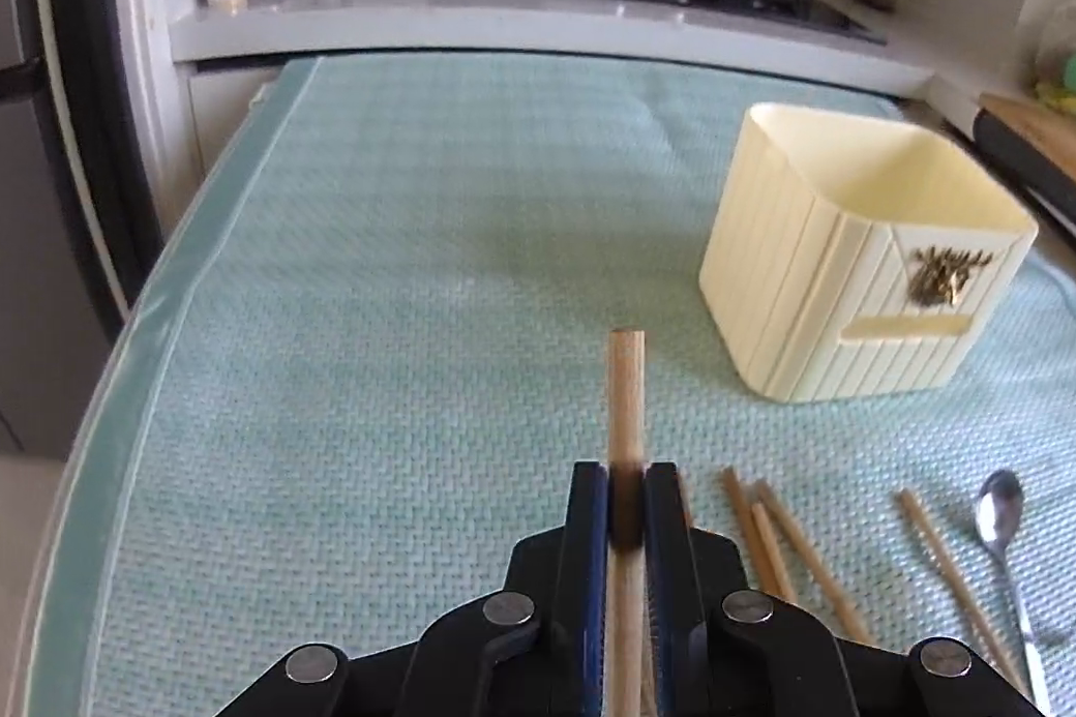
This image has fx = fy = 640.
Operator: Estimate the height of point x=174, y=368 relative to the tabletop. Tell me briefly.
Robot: Point x=174, y=368 is 0.0 centimeters above the tabletop.
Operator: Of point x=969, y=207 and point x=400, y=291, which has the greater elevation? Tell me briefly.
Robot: Of point x=969, y=207 and point x=400, y=291, point x=969, y=207 is higher.
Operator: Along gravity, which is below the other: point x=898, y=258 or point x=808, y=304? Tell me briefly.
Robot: Of point x=898, y=258 and point x=808, y=304, point x=808, y=304 is lower.
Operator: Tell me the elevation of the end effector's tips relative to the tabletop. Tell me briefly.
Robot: The fingertips are 13.9 centimeters off the tabletop.
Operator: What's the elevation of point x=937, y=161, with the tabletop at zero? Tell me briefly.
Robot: Relative to the tabletop, the height of point x=937, y=161 is 11.0 centimeters.
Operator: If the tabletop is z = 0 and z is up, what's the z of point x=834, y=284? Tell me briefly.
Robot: Measured up from the tabletop, point x=834, y=284 is at 8.7 centimeters.
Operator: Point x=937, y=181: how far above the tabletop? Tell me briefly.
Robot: Point x=937, y=181 is 10.0 centimeters above the tabletop.
